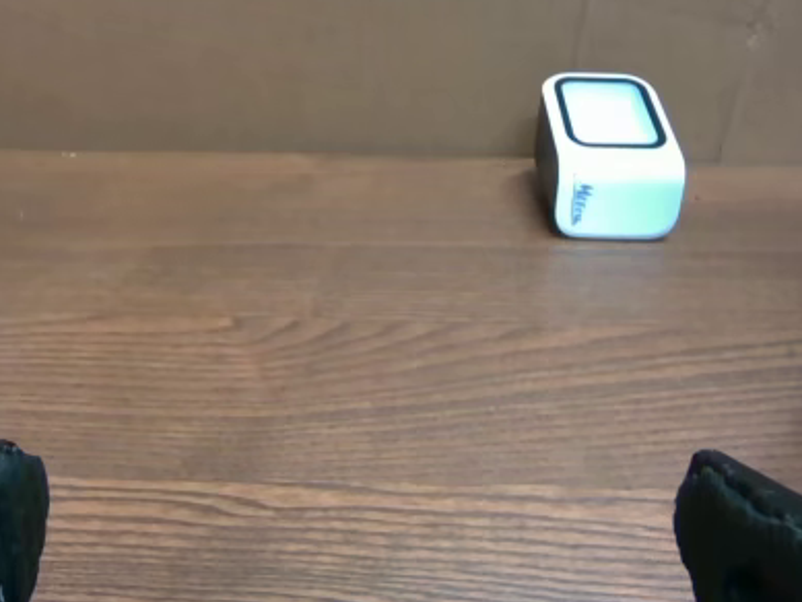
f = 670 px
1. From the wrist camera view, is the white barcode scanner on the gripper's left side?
No.
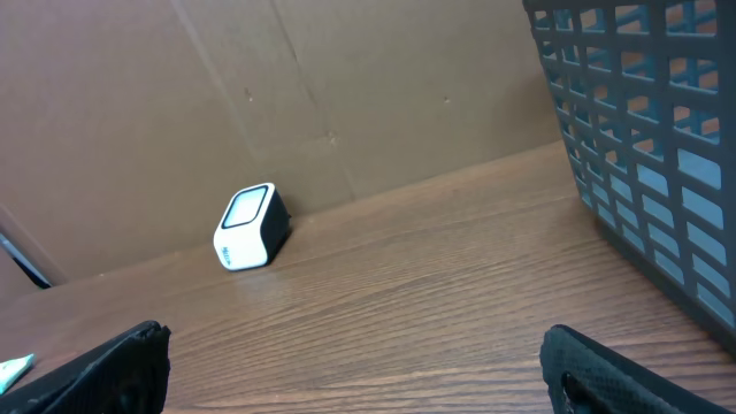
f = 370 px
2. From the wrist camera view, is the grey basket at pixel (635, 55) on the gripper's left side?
No.
